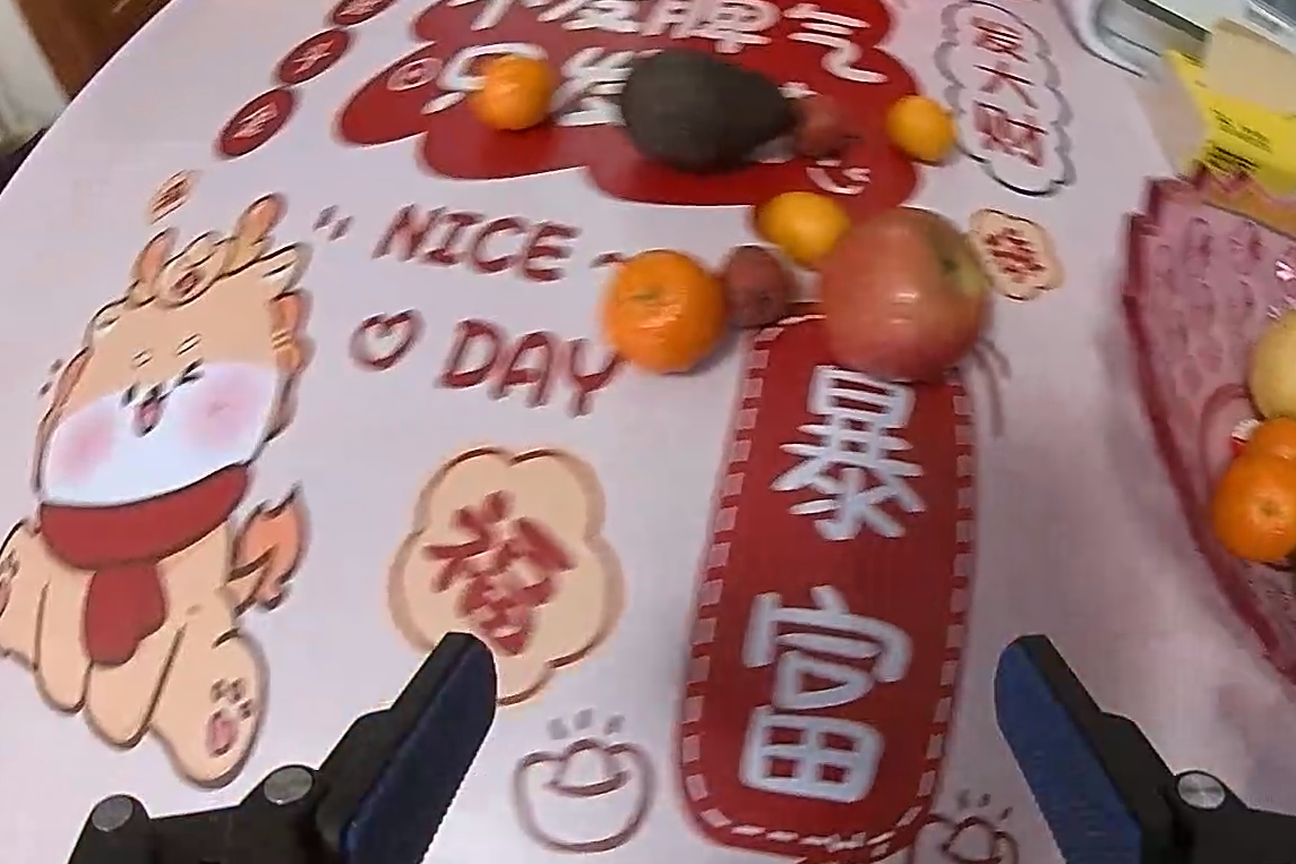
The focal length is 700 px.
Would the red apple at [901, 307] go between two walls 30 mm apart? Write 1 for yes and 0 for no. Answer: 0
how far between the dark avocado at [703, 114] and the red apple at [901, 307]
In mm, please. Answer: I'd say 126 mm.
